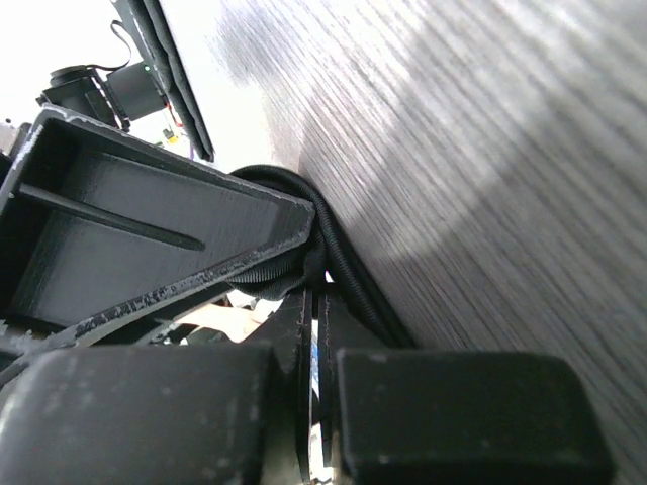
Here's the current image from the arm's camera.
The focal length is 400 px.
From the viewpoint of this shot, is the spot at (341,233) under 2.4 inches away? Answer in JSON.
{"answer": false}
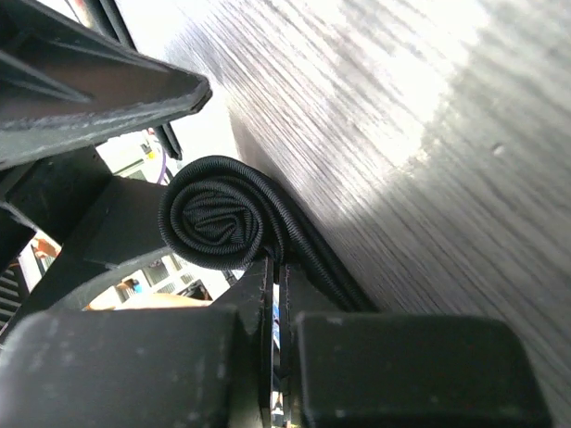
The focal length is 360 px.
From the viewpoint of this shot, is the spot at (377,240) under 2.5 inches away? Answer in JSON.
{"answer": false}
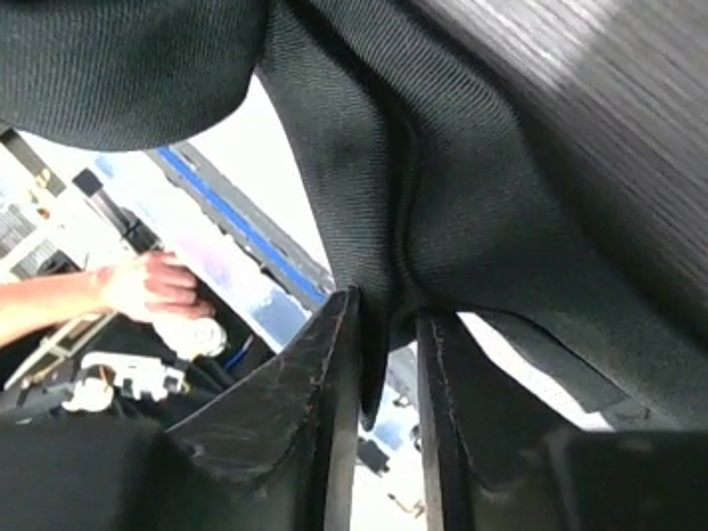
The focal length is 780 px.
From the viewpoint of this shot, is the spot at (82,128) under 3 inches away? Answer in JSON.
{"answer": false}
